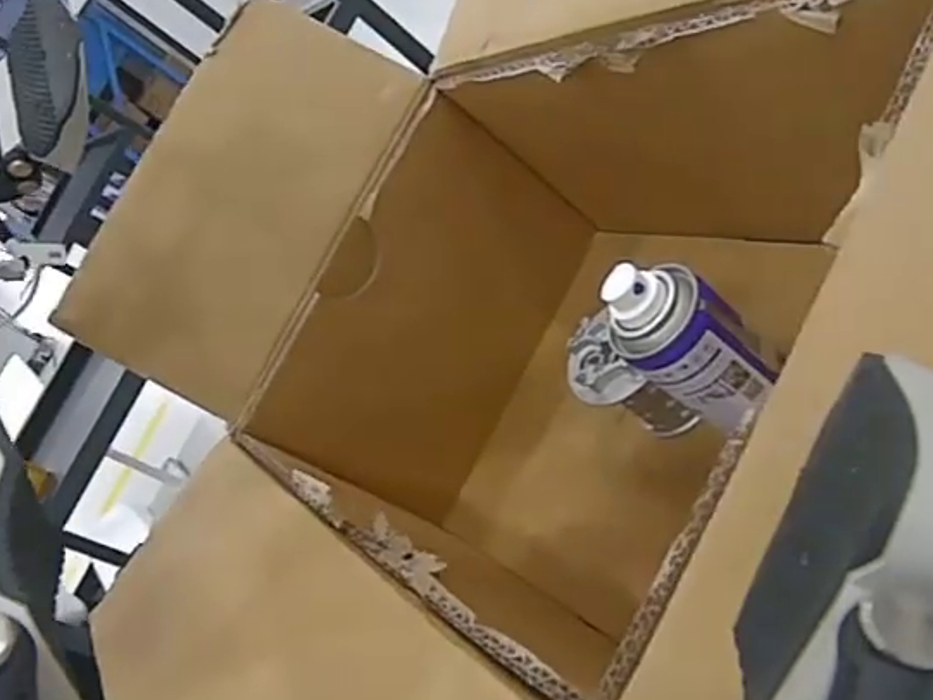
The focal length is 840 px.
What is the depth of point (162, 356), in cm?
45.0
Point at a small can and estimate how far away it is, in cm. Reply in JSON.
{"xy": [682, 340], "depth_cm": 32.6}
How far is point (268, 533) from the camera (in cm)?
35.7
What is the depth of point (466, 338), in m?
0.512
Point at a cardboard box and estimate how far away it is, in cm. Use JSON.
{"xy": [368, 650], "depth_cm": 26.8}
